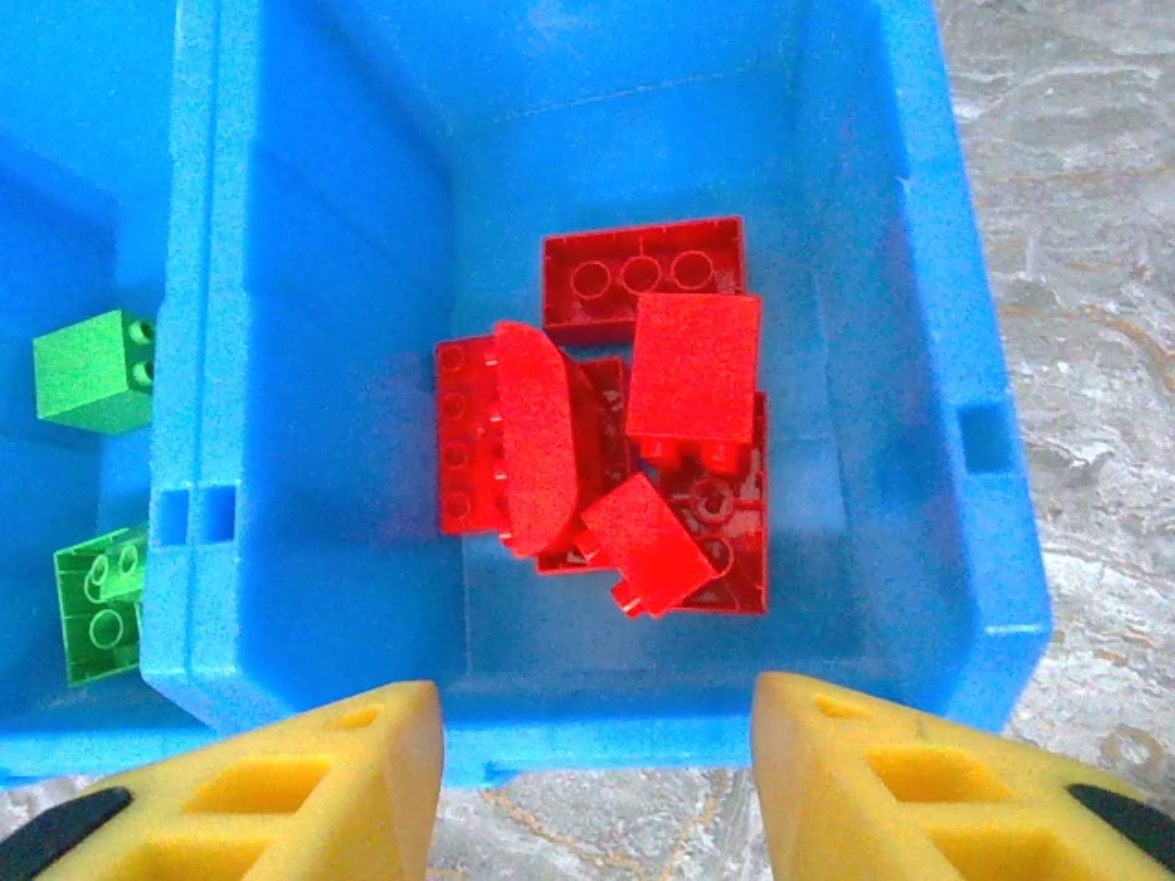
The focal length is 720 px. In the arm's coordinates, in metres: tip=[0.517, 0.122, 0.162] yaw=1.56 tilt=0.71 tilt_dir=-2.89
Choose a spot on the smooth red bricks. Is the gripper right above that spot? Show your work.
Smooth red bricks: at (689, 368)
Where the gripper would land: (694, 656)
Error right in the image ≈ 0.007 m
Error up in the image ≈ 0.073 m
Image right, in the arm's axes = (cos(yaw), sin(yaw)) = (cos(1.56), sin(1.56)) = (0.011, 1.000)
Image up, in the arm's axes = (-sin(yaw), cos(yaw)) = (-1.000, 0.011)
Move = error right × image right + error up × image up = 0.007 × (0.011, 1.000) + 0.073 × (-1.000, 0.011) = (-0.073, 0.008) m
New position = tip + move = (0.517, 0.122) + (-0.073, 0.008) = (0.444, 0.130) m
Distance to move = √((-0.073)² + 0.008²) = 0.073 m
Lined up (within 0.02 m)? 0.073 ≥ 0.02, so no
